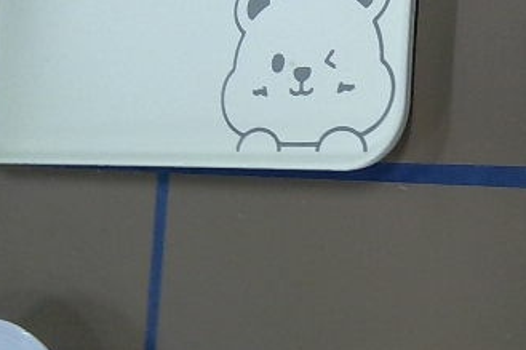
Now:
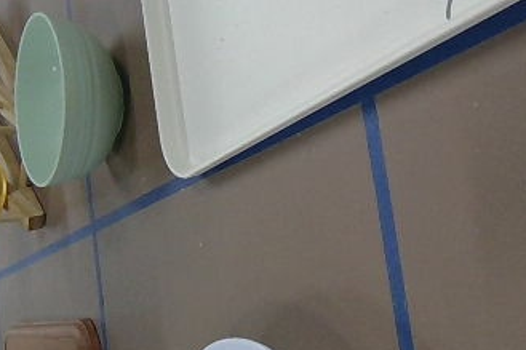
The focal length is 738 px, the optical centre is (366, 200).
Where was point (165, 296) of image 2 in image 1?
out of view
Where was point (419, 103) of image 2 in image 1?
[202, 195]
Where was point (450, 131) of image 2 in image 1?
[218, 226]
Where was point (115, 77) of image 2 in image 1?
out of view
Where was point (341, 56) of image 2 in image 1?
[150, 133]
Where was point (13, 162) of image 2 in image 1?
out of view
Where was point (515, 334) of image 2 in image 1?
out of view
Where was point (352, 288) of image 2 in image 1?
[115, 306]
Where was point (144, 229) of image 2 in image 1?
out of view
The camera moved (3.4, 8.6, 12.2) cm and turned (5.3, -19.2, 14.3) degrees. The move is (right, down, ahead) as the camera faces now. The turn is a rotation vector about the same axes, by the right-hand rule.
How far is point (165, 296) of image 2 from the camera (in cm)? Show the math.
In image 1: out of view, so can't triangulate
Depth by eye ≈ 54.0 cm
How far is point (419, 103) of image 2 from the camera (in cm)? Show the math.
In image 1: (202, 195)
Lens distortion: small
With the camera's turn undone = (202, 195) rotated by (-5.3, 19.2, -14.3) degrees = (462, 272)
Parallax in y = 272 − 103 = 169 px
Pixels from centre = 272 − 200 = 72 px
Depth = (focal length × move down − pixels from centre × move ahead) ÷ parallax = (738 × 8.6 − 72 × 12.2) ÷ 169 = (6346.8 − 878.4) ÷ 169 = 5468.4 ÷ 169 = 32.4 cm
